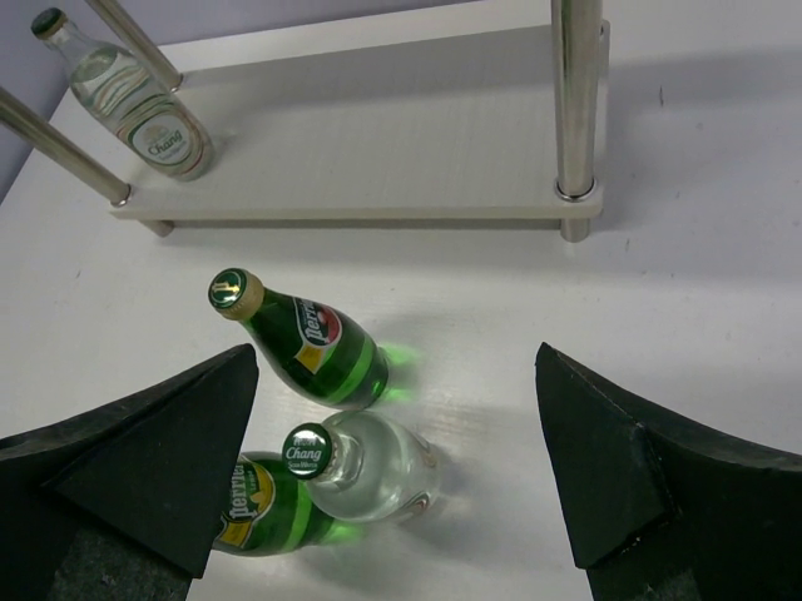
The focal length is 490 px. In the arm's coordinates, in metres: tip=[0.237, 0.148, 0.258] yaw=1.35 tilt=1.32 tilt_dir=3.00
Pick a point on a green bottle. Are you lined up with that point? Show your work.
Green bottle: pixel (316, 347)
Going straight down, the gripper lands at: (512, 459)
Offset right in the image ≈ -0.105 m
Offset up in the image ≈ 0.061 m
Image right, in the arm's axes = (cos(yaw), sin(yaw)) = (cos(1.35), sin(1.35)) = (0.219, 0.976)
Image up, in the arm's axes = (-sin(yaw), cos(yaw)) = (-0.976, 0.219)
Move = offset right × image right + offset up × image up = -0.105 × (0.219, 0.976) + 0.061 × (-0.976, 0.219) = (-0.083, -0.089) m
New position = tip + move = (0.237, 0.148) + (-0.083, -0.089) = (0.154, 0.059) m
Distance to move = √((-0.083)² + (-0.089)²) = 0.122 m
Lined up (within 0.02 m)? 0.122 ≥ 0.02, so no
